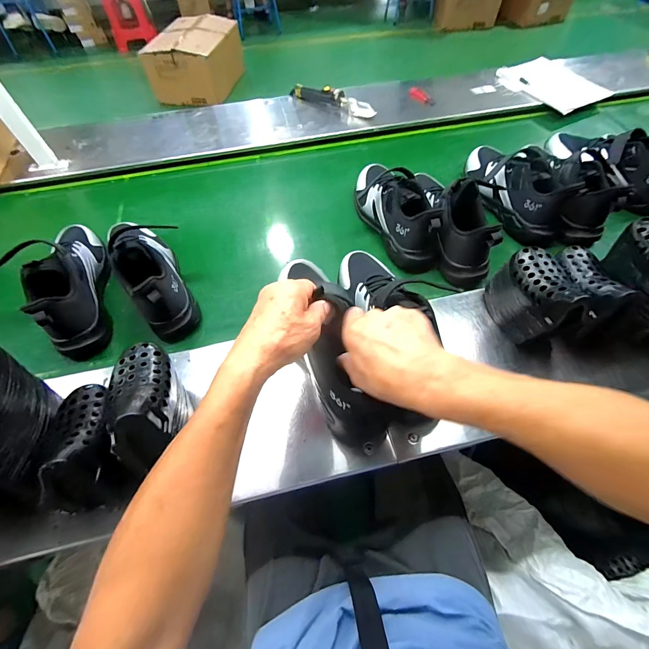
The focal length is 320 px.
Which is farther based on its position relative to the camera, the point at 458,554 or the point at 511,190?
the point at 511,190

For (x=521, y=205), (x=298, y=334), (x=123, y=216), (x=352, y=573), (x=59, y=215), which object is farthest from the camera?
(x=59, y=215)

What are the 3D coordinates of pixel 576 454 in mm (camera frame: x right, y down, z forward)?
(173, 89, 220)

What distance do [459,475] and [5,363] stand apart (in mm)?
827

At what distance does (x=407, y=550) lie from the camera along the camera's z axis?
498mm

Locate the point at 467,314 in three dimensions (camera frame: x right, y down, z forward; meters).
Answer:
(0.241, -0.017, 0.539)

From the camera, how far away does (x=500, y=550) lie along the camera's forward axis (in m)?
0.671

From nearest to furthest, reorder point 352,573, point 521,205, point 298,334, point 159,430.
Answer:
1. point 298,334
2. point 159,430
3. point 352,573
4. point 521,205

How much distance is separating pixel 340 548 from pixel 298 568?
0.071 metres

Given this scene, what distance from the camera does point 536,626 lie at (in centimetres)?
56.7

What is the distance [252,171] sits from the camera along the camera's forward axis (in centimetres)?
81.4

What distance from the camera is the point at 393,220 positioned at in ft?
1.989

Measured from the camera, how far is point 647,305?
0.445 m

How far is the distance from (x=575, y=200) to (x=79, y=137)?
1.186 m

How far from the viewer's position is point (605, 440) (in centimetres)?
20.6

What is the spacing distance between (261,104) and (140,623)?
1.124 m

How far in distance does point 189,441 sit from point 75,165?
0.916m

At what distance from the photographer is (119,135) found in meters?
0.866

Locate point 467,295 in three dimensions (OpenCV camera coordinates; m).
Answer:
(0.248, -0.050, 0.555)

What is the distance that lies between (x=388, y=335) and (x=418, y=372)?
44 millimetres

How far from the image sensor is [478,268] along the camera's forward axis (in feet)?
1.886

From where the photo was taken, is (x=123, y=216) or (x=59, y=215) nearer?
(x=123, y=216)

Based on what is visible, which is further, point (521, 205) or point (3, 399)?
point (521, 205)
